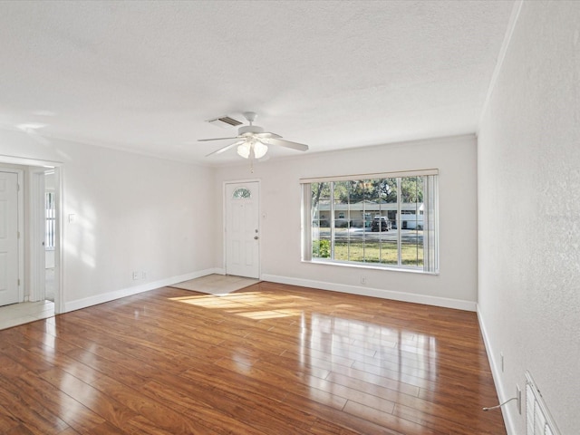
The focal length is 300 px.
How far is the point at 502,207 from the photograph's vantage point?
209 cm

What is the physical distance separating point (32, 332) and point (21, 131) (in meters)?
2.39

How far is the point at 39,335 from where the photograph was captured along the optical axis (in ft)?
11.1

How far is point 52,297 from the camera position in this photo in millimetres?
5031

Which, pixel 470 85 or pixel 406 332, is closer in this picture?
pixel 470 85

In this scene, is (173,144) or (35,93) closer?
(35,93)

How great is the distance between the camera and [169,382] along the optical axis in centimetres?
246

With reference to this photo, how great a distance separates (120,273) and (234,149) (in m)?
2.66

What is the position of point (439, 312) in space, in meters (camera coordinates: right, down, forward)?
(2.01, 1.27, 4.09)

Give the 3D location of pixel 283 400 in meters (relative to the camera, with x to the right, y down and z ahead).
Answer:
(-0.05, 1.33, 2.22)

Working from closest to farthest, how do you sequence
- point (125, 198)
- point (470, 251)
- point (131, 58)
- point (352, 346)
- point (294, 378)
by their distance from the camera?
point (131, 58) → point (294, 378) → point (352, 346) → point (470, 251) → point (125, 198)

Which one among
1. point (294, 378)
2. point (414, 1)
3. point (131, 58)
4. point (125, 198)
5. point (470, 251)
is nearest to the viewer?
point (414, 1)

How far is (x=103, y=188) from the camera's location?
4.58 metres

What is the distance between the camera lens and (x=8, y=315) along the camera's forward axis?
4047 mm

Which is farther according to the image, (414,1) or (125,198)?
(125,198)

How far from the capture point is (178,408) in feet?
7.03

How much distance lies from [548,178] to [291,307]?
3.61 meters

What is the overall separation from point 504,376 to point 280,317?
2452 millimetres

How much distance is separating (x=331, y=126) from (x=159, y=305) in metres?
3.45

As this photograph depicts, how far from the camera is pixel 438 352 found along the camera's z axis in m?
2.92

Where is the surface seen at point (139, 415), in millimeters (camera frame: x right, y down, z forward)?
(-1024, 1344, 2070)

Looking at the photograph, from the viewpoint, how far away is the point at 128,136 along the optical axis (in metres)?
4.10

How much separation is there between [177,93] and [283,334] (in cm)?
265
